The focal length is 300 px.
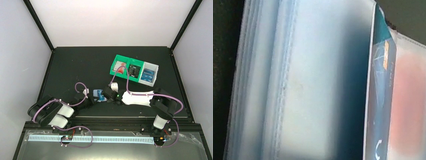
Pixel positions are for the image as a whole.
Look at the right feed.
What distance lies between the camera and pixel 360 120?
11.1 centimetres

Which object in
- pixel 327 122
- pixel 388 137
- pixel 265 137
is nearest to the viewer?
pixel 265 137

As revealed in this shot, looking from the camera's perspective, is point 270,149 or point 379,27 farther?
point 379,27

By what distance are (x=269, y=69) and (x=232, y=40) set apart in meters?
0.015

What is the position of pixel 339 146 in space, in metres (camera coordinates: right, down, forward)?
(0.007, 0.023, 0.099)

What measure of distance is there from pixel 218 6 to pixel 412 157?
114mm

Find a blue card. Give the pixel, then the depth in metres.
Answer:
[379, 106], 0.105 metres

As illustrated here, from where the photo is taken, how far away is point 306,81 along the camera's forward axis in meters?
0.085

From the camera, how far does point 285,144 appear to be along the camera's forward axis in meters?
0.078

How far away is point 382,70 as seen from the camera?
0.106 m

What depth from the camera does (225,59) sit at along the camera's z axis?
0.081 metres

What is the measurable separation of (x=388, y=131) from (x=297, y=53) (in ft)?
0.178

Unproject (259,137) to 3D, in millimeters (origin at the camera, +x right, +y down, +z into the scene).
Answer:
(-15, 14, 75)

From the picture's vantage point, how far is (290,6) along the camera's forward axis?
0.081 m

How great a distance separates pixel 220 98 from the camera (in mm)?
80

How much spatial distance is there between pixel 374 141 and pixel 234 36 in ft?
0.183

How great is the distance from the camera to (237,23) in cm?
8.5

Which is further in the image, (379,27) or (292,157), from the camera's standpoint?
(379,27)
